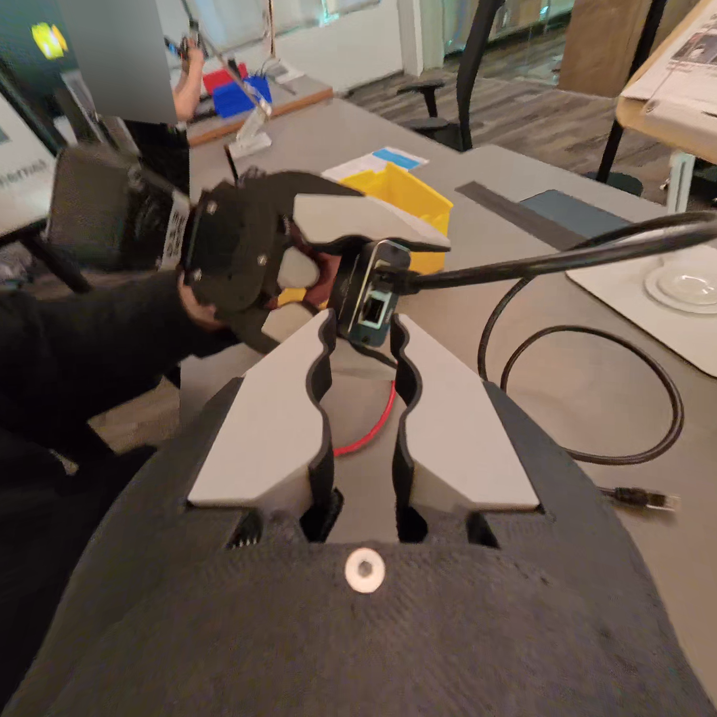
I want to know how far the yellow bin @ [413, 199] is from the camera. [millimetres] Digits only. 502
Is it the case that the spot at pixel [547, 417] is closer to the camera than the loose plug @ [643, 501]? No.
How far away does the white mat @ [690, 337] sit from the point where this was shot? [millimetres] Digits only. 331
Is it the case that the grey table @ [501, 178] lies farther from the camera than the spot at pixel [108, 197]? Yes.
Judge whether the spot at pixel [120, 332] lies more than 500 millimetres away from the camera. No.
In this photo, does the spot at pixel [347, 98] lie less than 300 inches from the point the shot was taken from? Yes.
